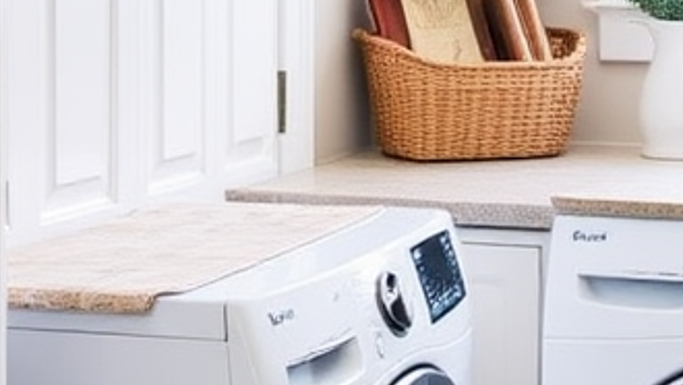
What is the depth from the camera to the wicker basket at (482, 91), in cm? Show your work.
Edges: (365, 91), (581, 91)
True size across the line of sight ~ 32.8 cm
Apparent size = 581 - 365 = 216 px
Focal length ~ 2390 px
Depth = focal length * true size / apparent size = 2390 * 32.8 / 216 = 362.9 cm
